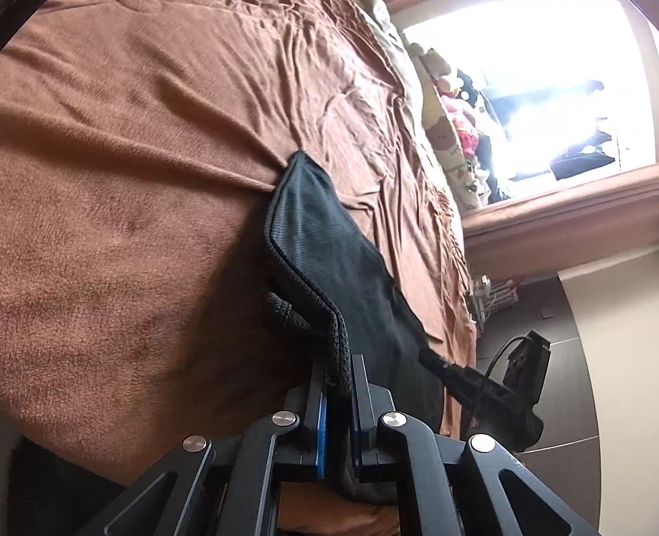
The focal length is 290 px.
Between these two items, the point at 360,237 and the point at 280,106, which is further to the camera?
the point at 360,237

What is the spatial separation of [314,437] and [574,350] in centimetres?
214.0

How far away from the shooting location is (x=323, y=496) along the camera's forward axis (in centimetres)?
18.5

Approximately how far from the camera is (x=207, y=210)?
179 millimetres

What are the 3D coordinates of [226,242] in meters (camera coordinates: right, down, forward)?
(-0.070, -0.018, 0.188)

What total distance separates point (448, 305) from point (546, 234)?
1479 mm

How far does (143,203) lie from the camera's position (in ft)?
0.448

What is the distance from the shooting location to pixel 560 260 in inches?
66.63

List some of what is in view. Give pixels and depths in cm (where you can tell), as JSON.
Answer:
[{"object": "bright window", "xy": [544, 79]}, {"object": "brown fleece blanket", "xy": [99, 173], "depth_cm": 11.2}, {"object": "patterned pillow", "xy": [446, 135], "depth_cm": 154.4}, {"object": "black mesh garment", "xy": [334, 243]}]

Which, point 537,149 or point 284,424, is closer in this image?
point 284,424

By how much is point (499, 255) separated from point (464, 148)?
31.49 inches

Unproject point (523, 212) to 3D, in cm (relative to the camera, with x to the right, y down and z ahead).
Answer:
(124.2, -38.0, 152.3)

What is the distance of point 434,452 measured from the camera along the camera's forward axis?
60 mm

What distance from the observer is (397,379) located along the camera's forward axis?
0.360 meters

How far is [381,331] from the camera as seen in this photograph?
0.350 meters

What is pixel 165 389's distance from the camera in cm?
12.0

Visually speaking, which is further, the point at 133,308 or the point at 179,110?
the point at 179,110

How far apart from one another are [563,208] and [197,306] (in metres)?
2.089
